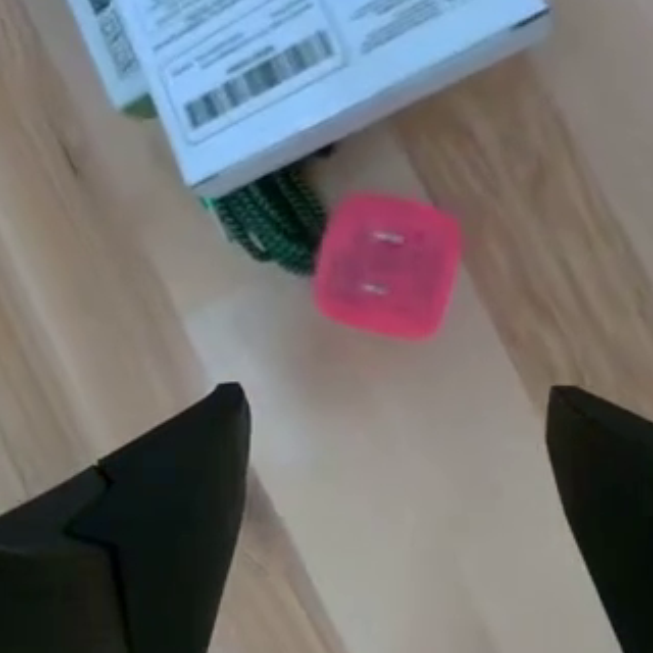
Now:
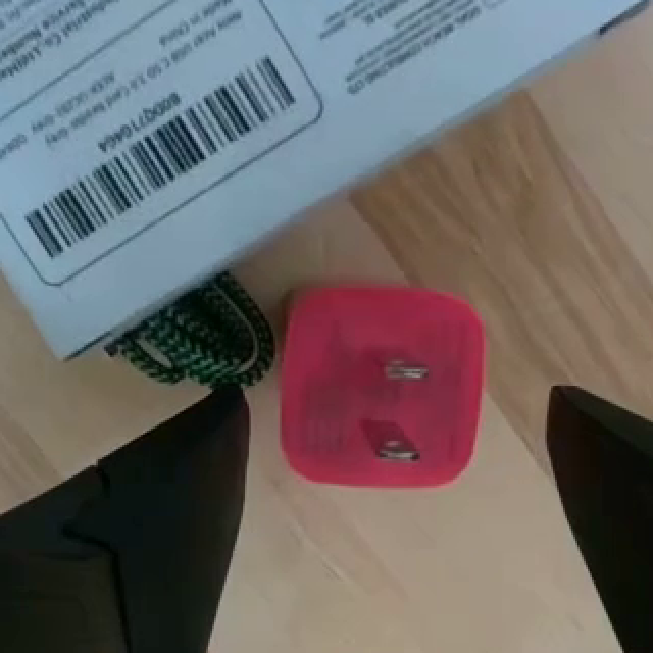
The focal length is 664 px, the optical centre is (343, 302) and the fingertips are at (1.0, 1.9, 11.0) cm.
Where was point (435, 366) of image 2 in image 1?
[425, 254]
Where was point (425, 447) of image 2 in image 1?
[413, 307]
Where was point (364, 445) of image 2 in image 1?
[371, 301]
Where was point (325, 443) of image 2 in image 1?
[344, 295]
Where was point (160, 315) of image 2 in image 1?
[252, 191]
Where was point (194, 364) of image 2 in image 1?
[277, 246]
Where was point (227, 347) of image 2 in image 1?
[300, 239]
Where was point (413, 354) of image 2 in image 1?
[411, 243]
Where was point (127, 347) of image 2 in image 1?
[230, 218]
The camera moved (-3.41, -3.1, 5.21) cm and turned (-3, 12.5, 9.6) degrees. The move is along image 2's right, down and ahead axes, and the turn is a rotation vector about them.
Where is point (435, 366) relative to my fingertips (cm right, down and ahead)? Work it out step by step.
Match in image 1: (425, 254)
Lens distortion: small
With the camera's turn undone = (425, 254) rotated by (3, -12.5, -9.6) degrees = (268, 218)
Shift in x = 268 - 435 = -167 px
Pixels from centre = 268 - 343 = -75 px
Depth = (focal length * move right - pixels from centre * move ahead) / shift = (664 * (-3.41) - (-75) * 5.21) / (-167) = (-2264.24 - (-390.75)) / (-167) = -1873.49 / (-167) = 11.2 cm
Right of the camera = (x - centre x) * depth / focal length = (435 - 343) * 11.2 / 664 = 1.6 cm
Down from the camera = (y - centre y) * depth / focal length = (366 - 302) * 11.2 / 664 = 1.1 cm
Offset = (right, down, depth) - fingertips = (1.6, 1.1, 11.2) - (1.0, 1.9, 11.0) = (0.6, -0.8, 0.2) cm
Would the fingertips close on that exact spot? maybe
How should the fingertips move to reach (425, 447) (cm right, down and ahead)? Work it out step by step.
Match in image 1: (413, 307)
Lens distortion: small
With the camera's turn undone = (413, 307) rotated by (3, -12.5, -9.6) degrees = (265, 273)
Shift in y = 273 - 447 = -174 px
Pixels from centre = 273 - 302 = -29 px
Depth = (focal length * move down - pixels from centre * move ahead) / shift = (664 * (-3.1) - (-29) * 5.21) / (-174) = (-2058.4 - (-151.09)) / (-174) = -1907.31 / (-174) = 11.0 cm
Right of the camera = (x - centre x) * depth / focal length = (425 - 343) * 11.0 / 664 = 1.4 cm
Down from the camera = (y - centre y) * depth / focal length = (447 - 302) * 11.0 / 664 = 2.4 cm
Offset = (right, down, depth) - fingertips = (1.4, 2.4, 11.0) - (1.0, 1.9, 11.0) = (0.4, 0.5, 0.0) cm
Would the fingertips close on that exact spot? yes
